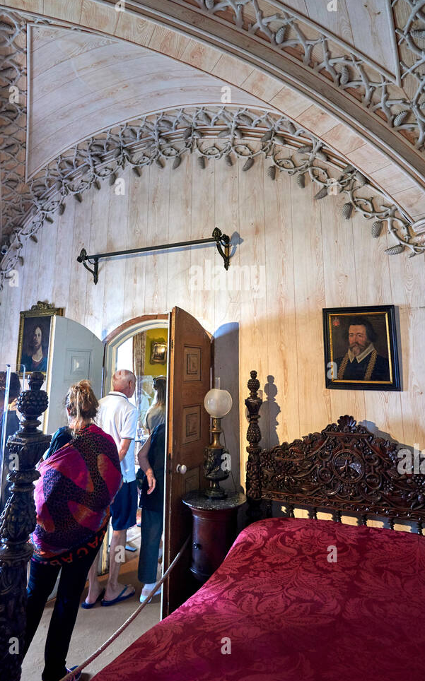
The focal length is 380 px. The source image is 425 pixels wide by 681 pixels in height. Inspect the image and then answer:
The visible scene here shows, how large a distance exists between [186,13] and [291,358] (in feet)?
9.08

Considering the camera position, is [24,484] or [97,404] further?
[97,404]

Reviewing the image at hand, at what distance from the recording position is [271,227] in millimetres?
3762

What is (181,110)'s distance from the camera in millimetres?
3929

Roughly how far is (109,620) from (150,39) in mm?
4621

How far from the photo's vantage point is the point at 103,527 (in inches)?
105

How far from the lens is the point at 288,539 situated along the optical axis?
2.63 m

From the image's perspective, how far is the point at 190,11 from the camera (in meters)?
2.29

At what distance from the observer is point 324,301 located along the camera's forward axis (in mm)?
3470

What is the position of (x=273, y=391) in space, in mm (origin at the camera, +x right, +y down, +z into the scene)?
(588, 471, 3651)

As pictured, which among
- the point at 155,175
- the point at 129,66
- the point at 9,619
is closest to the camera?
the point at 9,619

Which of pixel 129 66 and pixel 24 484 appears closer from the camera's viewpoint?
pixel 24 484

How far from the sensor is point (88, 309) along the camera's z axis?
471cm

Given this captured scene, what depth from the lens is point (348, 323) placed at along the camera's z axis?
10.9ft

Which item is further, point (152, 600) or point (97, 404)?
point (152, 600)

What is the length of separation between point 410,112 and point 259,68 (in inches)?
42.7

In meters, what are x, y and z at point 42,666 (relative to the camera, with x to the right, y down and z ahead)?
(-1.22, 2.34, 2.99)

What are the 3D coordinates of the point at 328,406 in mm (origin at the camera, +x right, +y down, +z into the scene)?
(1046, 576, 3420)

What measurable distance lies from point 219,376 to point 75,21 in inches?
122

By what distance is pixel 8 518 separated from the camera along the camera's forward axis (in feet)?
5.20

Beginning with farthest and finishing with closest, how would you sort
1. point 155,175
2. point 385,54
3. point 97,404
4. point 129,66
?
point 155,175 > point 129,66 > point 97,404 > point 385,54

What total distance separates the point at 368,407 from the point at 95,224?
12.6ft

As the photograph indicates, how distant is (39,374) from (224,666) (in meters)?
1.45
